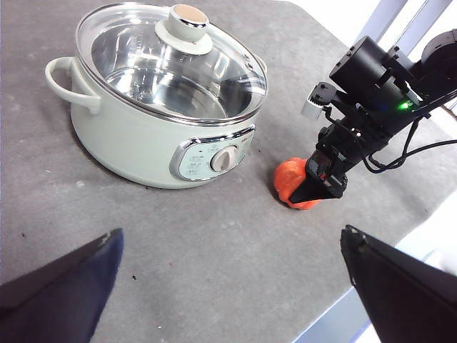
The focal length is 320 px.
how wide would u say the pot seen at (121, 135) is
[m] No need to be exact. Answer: 0.24 m
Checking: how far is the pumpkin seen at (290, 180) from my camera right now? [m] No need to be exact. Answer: 0.48 m
